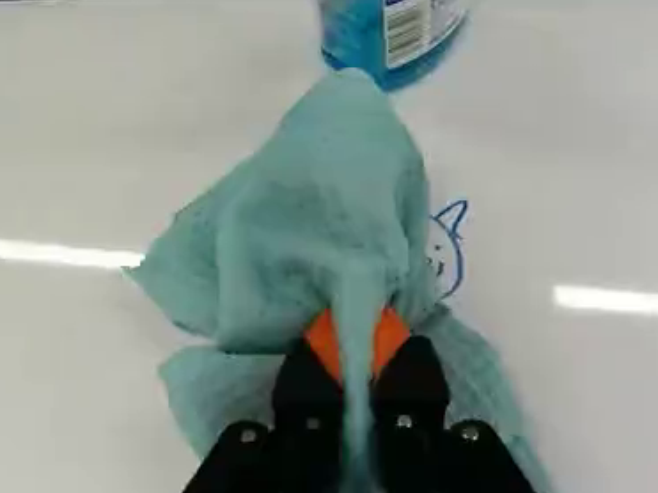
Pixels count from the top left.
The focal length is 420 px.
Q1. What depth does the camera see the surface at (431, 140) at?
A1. Somewhere near 262 mm.

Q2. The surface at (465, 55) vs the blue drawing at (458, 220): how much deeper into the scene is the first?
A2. Roughly 55 mm farther from the camera.

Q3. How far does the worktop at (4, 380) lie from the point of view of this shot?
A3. It's about 226 mm away.

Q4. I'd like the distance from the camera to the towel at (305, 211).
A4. Close to 152 mm.

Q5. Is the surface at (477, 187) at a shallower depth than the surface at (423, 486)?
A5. no

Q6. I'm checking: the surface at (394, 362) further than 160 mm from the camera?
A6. no

